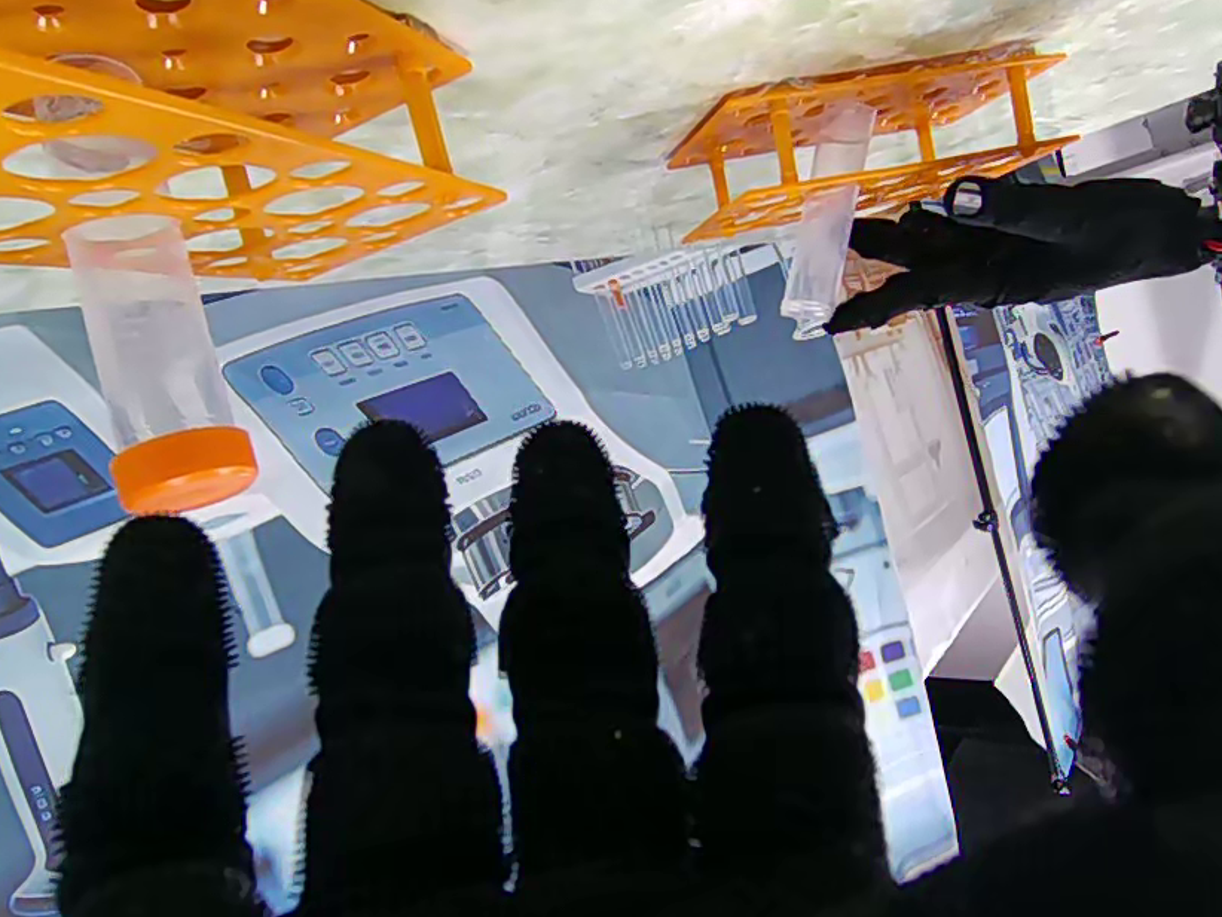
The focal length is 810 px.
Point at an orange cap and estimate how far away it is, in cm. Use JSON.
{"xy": [191, 467], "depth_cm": 20.6}
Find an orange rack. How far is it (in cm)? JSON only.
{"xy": [210, 33], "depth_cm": 22.4}
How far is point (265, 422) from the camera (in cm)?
68.5
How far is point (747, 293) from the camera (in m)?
1.311
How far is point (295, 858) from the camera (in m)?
0.619
